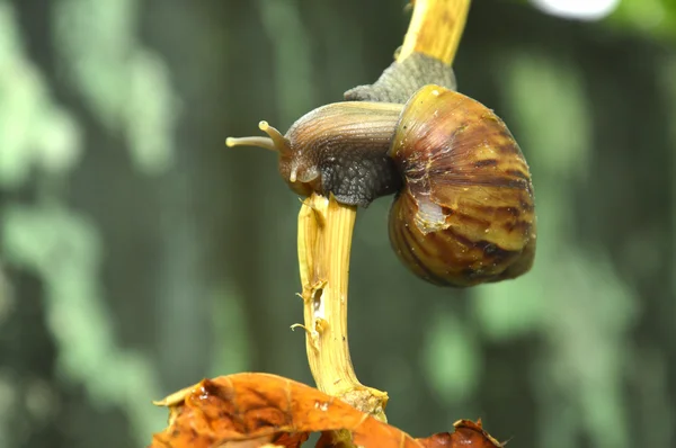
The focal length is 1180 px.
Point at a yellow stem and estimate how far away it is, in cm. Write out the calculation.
Location: (330, 301)
Edges: (314, 195), (350, 404)
Apparent span = √((350 - 314)² + (404 - 195)²) = 212 px
Actual span ≈ 5.0 cm
Distance from the camera = focal length × actual span / apparent span = 1180 × 5.0 / 212 = 27.8 cm
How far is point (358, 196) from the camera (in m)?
0.283
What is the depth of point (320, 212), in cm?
28.1
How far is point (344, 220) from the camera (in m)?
0.281
